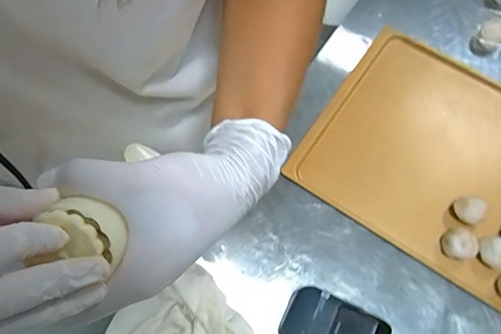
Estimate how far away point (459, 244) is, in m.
0.58
